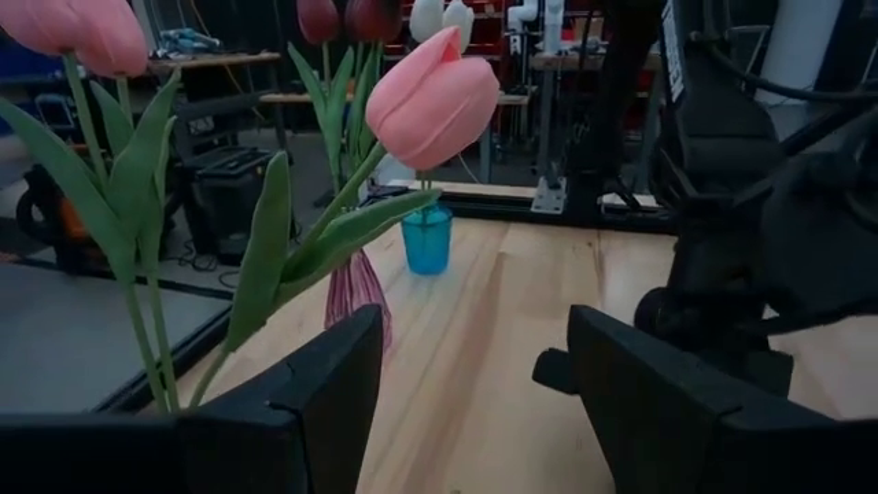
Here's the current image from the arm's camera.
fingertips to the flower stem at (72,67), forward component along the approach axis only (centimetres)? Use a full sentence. The forward distance from the fingertips along the tool axis to the flower stem at (72,67) is 12.7 cm.
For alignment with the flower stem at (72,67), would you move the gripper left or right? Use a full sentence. Relative to the end effector, the flower stem at (72,67) falls on the left.
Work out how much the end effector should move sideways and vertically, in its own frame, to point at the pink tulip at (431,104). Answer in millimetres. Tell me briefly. Shift 14 mm left and 51 mm up.
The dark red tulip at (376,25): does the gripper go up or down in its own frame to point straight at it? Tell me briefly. Shift up.
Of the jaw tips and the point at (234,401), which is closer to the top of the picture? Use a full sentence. The jaw tips are closer to the top edge than the point at (234,401).
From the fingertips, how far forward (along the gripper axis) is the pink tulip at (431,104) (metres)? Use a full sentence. The along-axis distance from the fingertips to the pink tulip at (431,104) works out to 0.053 m.
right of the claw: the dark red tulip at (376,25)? no
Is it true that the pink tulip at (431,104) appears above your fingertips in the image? Yes.
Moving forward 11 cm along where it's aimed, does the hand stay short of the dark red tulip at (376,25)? yes
